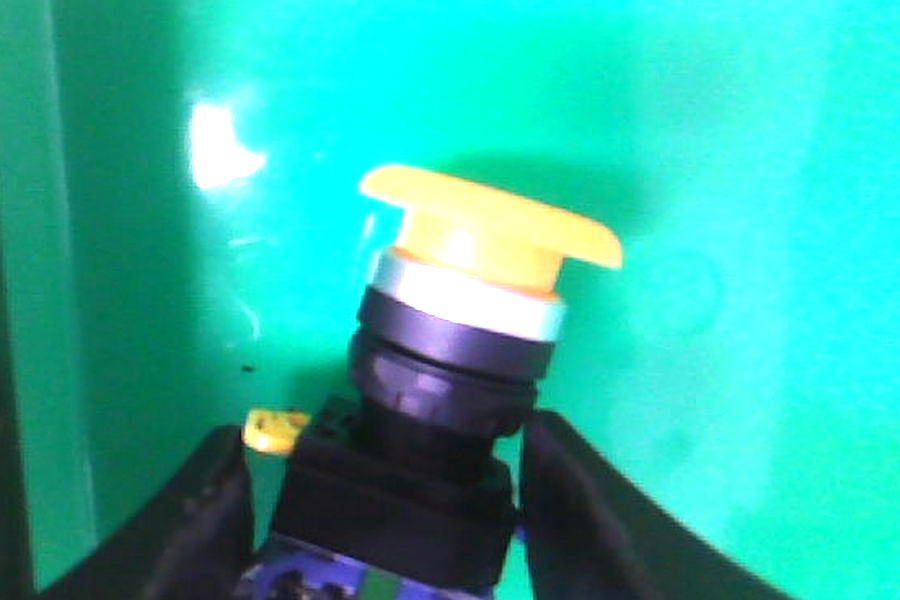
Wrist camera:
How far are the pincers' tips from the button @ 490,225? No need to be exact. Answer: 0.04 m
